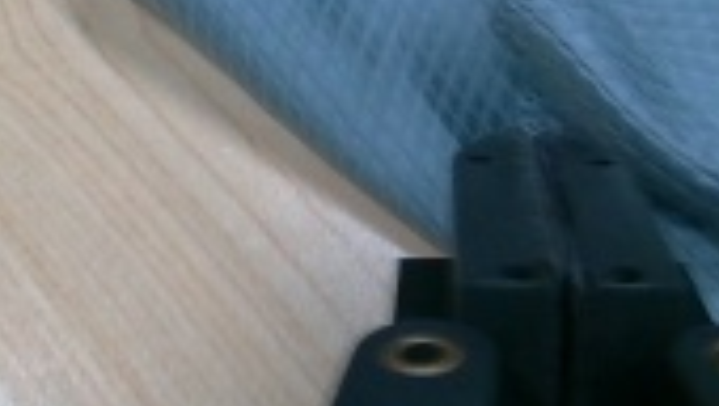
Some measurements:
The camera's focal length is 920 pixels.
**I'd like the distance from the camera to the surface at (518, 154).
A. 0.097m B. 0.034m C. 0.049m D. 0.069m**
A. 0.097m

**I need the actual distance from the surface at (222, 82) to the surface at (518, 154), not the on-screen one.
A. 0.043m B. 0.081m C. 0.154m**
A. 0.043m

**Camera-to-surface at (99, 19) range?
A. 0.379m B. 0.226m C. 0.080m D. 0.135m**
D. 0.135m

